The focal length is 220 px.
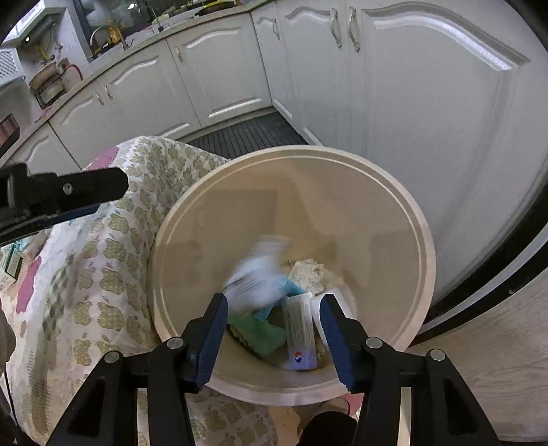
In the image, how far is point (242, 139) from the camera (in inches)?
46.21

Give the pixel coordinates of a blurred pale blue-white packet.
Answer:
[257,276]

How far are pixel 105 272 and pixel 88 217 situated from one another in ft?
0.28

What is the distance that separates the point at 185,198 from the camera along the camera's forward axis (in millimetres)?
240

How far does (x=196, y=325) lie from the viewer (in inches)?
3.23

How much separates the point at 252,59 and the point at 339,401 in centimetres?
150.5

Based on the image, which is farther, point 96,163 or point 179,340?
point 96,163

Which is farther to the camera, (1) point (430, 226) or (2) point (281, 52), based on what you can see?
(2) point (281, 52)

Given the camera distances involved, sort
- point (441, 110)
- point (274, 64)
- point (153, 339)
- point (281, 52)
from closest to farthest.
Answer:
point (153, 339), point (441, 110), point (281, 52), point (274, 64)

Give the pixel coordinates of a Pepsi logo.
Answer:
[298, 357]

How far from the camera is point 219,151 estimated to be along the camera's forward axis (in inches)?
45.01

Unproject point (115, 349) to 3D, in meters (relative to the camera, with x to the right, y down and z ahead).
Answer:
(-0.093, 0.071, 0.091)

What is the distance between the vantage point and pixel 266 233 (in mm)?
344

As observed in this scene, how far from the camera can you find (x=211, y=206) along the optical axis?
0.27m

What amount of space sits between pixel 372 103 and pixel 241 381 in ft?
1.68

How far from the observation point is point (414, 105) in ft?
0.93

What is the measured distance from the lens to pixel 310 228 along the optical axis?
0.35m

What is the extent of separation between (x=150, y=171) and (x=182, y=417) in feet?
0.79

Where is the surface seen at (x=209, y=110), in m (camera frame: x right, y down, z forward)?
(-0.388, -0.695, 1.208)

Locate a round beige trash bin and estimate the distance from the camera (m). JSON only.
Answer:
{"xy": [417, 247], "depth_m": 0.167}
